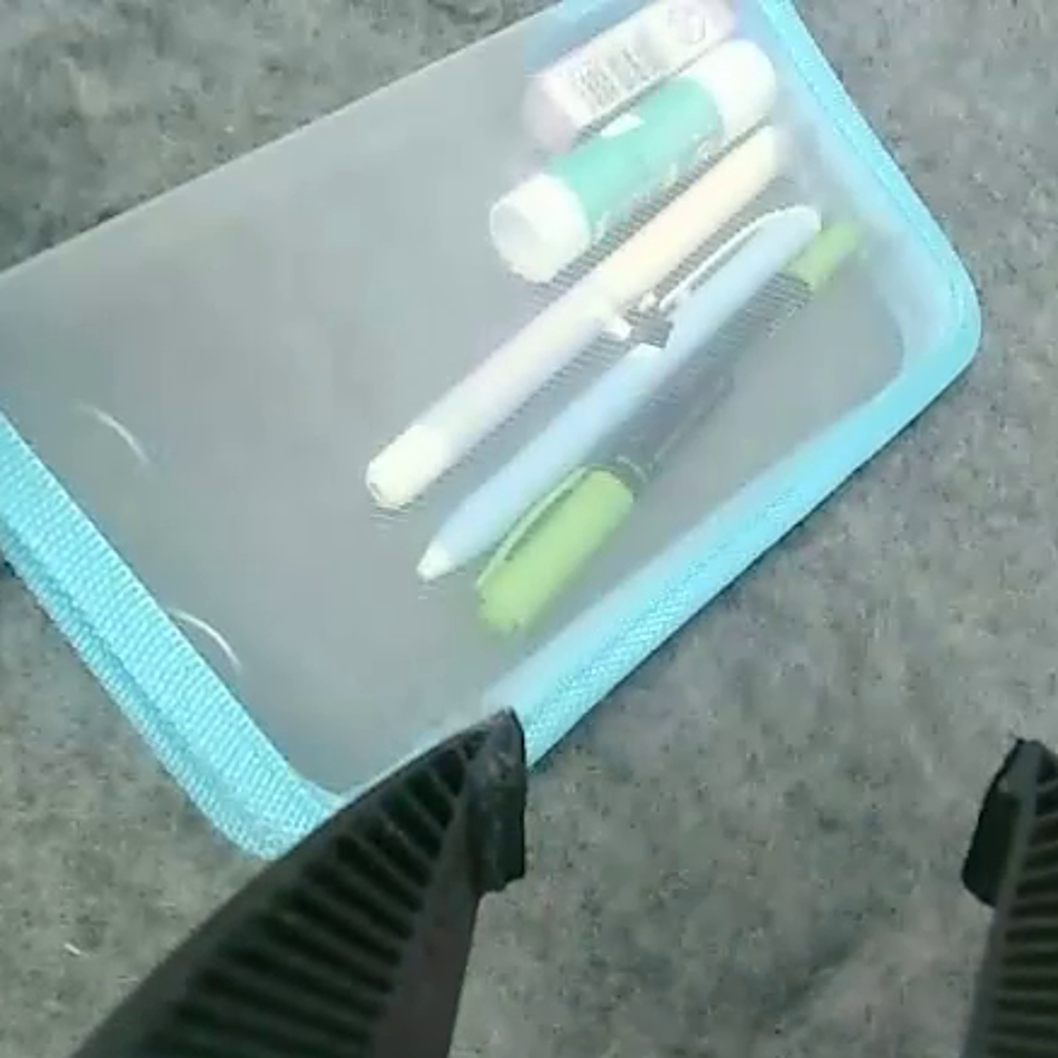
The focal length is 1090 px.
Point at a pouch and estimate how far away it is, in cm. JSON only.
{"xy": [310, 460], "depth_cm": 21.9}
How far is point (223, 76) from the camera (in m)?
0.232
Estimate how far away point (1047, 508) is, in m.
0.290
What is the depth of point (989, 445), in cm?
28.8
